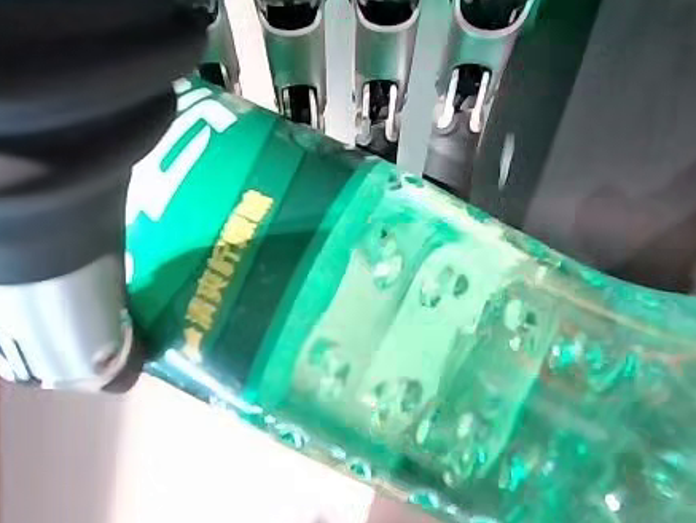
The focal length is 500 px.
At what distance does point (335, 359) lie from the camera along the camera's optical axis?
0.093m

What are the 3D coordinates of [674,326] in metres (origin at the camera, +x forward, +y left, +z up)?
(0.096, -0.057, -0.011)

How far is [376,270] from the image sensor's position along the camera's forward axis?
0.095 meters

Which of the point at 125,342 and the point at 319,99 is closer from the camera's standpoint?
the point at 125,342

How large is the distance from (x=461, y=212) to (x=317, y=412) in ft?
0.156

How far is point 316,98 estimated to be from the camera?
0.152 meters

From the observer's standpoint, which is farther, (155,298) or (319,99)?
(319,99)

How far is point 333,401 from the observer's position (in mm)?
93

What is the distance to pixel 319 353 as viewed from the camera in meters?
0.093

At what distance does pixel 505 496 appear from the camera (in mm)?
92

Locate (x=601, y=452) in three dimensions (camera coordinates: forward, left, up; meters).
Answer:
(0.089, -0.041, -0.031)

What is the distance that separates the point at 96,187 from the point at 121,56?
0.017 m

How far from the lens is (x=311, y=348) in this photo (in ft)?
0.305

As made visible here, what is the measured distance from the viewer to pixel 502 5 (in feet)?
0.353
